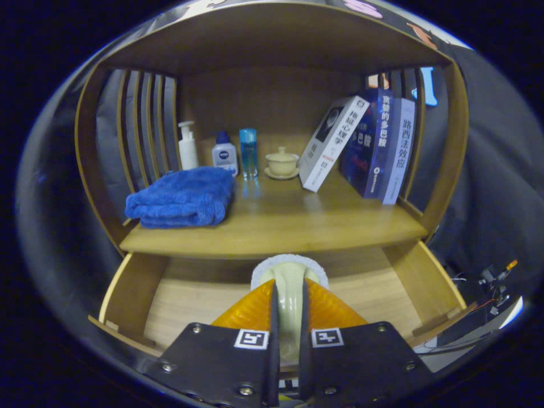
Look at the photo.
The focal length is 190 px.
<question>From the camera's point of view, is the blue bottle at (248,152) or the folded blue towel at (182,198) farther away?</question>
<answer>the blue bottle</answer>
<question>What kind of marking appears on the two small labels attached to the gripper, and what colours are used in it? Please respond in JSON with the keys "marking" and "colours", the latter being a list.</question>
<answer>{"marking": "square fiducial marker", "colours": ["black", "white"]}</answer>
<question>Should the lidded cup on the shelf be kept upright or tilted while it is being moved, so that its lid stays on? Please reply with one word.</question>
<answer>Upright</answer>
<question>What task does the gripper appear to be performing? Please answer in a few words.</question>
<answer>Placing or retrieving an item at the drawer</answer>
